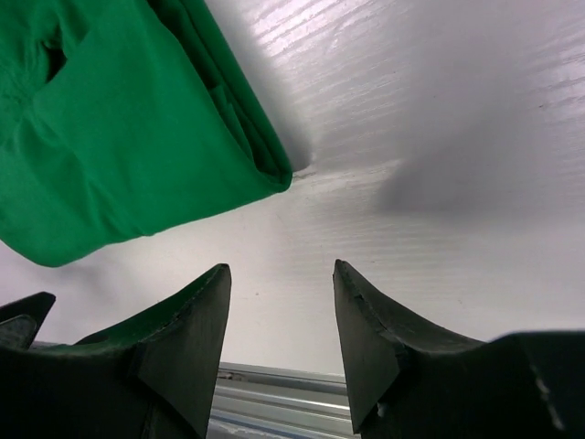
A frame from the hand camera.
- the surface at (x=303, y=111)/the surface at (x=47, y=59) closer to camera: The surface at (x=303, y=111)
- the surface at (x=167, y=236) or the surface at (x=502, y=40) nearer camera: The surface at (x=502, y=40)
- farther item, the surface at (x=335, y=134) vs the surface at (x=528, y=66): The surface at (x=335, y=134)
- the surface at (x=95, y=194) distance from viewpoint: 7.9 in
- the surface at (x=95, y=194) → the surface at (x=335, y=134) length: 5.5 in
